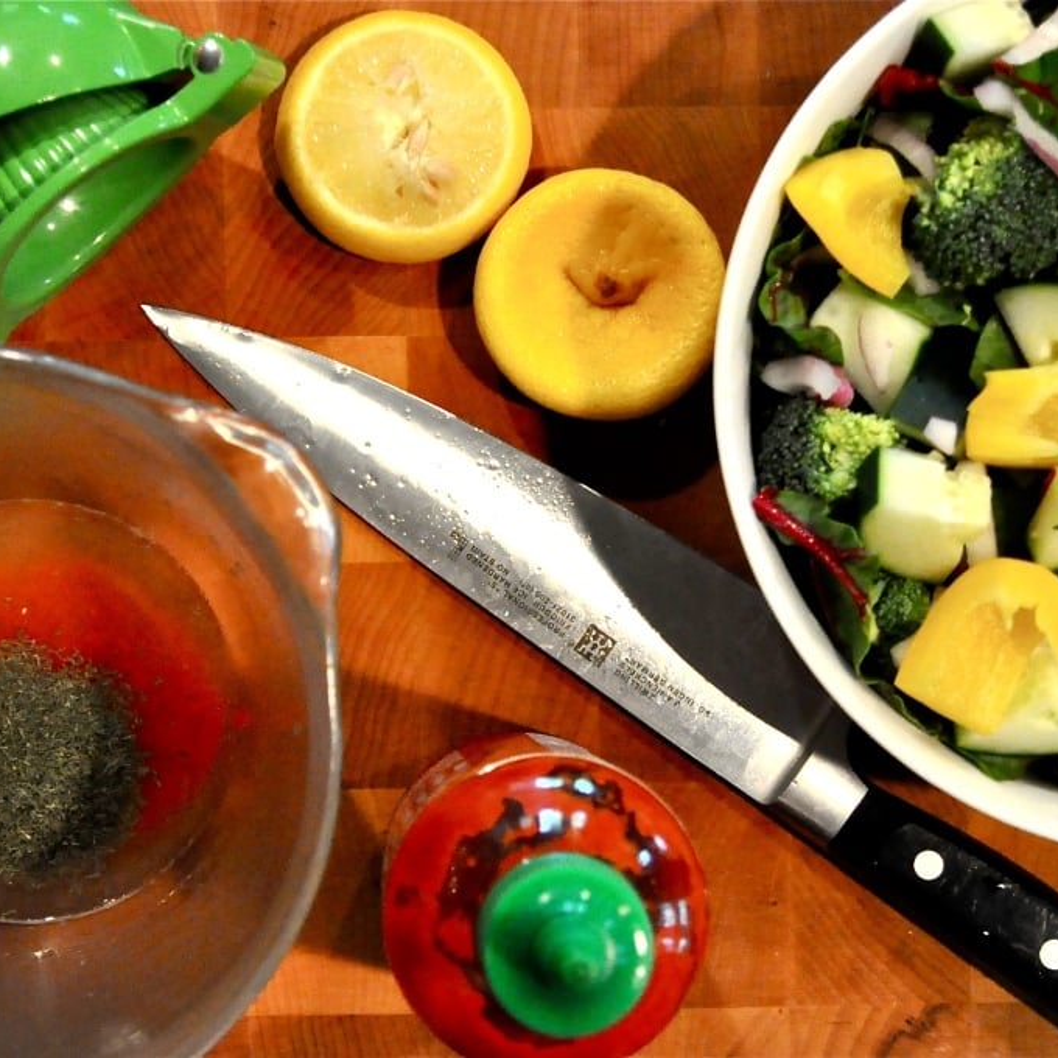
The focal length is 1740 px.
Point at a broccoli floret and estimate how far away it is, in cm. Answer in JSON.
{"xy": [991, 210], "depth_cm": 37.9}
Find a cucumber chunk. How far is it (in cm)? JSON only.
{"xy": [1050, 713], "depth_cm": 38.6}
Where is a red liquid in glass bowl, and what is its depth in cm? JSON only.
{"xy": [50, 613], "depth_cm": 41.7}
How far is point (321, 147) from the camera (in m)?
0.428
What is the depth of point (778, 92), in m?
0.450
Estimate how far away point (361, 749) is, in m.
0.449
